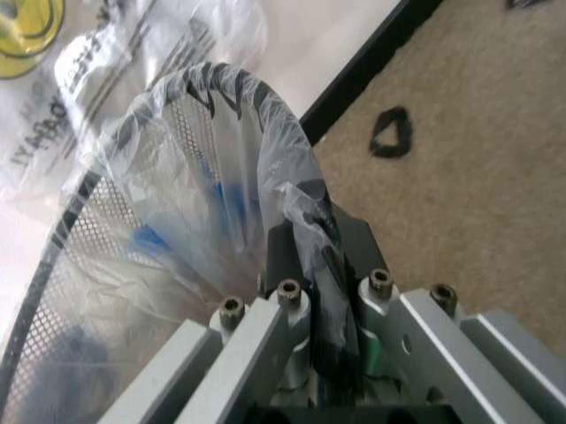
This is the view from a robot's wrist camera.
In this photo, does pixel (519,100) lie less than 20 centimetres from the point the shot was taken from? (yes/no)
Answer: no
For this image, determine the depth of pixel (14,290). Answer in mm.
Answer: I'd say 483 millimetres.
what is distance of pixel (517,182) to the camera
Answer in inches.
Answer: It's 11.8 inches away.
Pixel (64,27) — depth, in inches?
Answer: Looks like 10.5 inches.
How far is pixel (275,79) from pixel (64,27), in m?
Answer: Straight line: 0.245 metres.
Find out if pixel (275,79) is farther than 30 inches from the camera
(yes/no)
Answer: no
